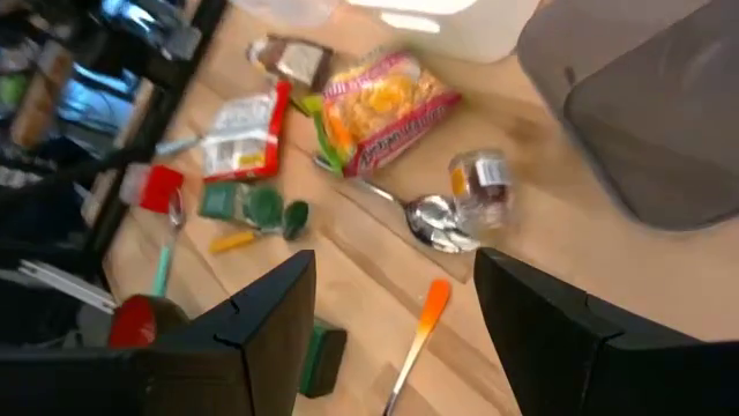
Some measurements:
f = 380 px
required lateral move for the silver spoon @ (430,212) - Right
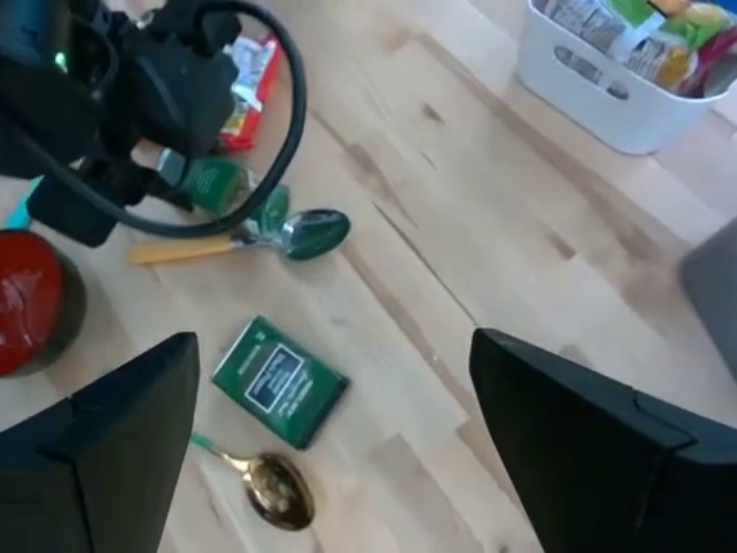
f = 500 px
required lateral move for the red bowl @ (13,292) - Left
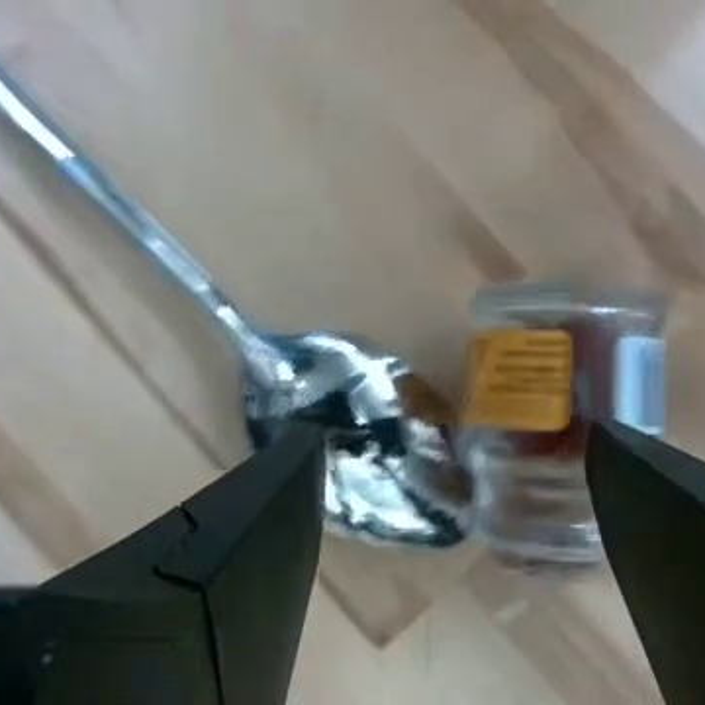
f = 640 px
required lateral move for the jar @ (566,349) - Right
